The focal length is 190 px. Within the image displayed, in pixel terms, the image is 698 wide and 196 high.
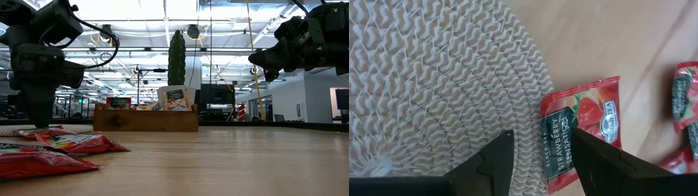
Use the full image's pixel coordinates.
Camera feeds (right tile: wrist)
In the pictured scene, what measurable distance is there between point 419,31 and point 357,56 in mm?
27

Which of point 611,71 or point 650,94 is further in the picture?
point 650,94

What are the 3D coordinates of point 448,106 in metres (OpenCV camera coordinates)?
(-0.039, 0.005, 0.097)

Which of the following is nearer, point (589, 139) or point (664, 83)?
point (589, 139)

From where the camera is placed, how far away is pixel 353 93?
80 millimetres

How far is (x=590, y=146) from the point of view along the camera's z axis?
0.079m

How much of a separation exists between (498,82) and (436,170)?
0.189 ft

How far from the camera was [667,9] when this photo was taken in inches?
6.91

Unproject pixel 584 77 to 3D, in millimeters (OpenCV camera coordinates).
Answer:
(46, -15, 141)

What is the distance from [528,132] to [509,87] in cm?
3.2

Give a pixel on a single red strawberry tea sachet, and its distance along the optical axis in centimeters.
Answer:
(589, 112), 12.6 centimeters

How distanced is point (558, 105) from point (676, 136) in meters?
0.179

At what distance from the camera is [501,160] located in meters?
0.074

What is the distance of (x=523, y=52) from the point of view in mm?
113

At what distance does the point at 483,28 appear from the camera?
10.1 cm

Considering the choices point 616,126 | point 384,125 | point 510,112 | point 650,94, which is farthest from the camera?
point 650,94

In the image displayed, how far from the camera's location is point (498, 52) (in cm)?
10.6

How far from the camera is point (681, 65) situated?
6.99 inches
